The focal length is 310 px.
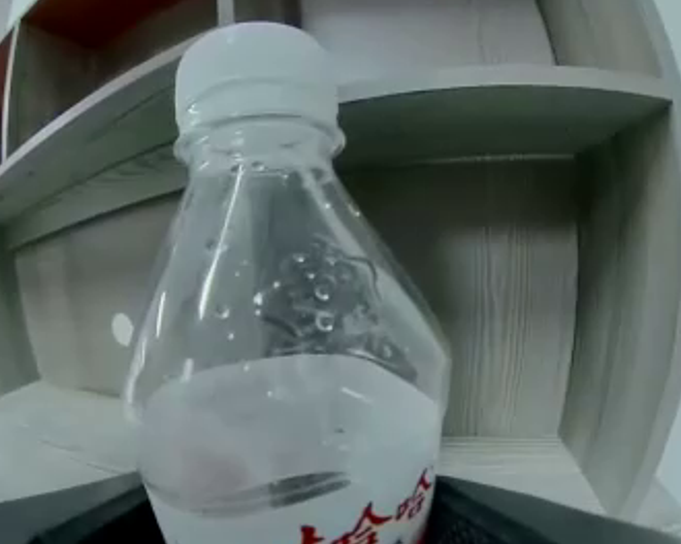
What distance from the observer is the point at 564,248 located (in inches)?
10.15

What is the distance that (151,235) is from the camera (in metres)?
0.35

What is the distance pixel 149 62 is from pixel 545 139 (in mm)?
292

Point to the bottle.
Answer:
(292, 464)

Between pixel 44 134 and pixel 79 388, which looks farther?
pixel 79 388

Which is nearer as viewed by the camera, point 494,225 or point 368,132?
point 368,132

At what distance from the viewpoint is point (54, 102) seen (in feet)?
0.94

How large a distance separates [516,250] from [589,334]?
3.89 inches

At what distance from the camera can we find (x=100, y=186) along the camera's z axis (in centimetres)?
33.7

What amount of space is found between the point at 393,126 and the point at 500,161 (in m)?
0.13

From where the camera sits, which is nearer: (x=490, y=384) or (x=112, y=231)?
(x=490, y=384)

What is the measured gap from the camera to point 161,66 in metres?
0.18

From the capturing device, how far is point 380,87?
15.2 centimetres

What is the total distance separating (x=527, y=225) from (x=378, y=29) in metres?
0.23

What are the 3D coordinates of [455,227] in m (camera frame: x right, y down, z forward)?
(0.104, -0.041, 0.280)

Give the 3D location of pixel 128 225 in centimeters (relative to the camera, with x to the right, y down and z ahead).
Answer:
(-27.3, -6.8, 35.3)

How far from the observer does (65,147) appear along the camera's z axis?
239 mm

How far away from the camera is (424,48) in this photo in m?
0.27
